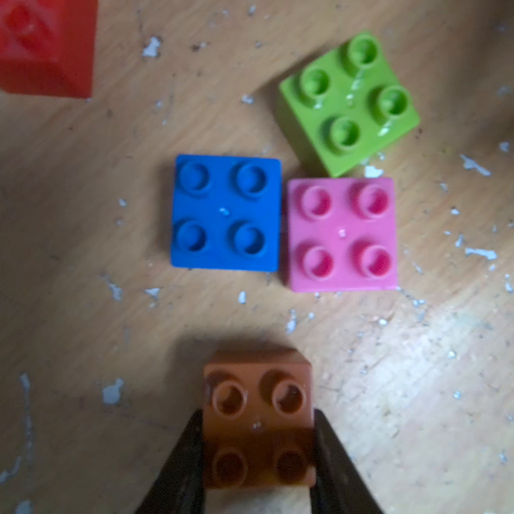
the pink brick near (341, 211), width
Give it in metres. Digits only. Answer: 0.031
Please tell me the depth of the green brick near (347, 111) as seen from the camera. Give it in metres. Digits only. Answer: 0.084
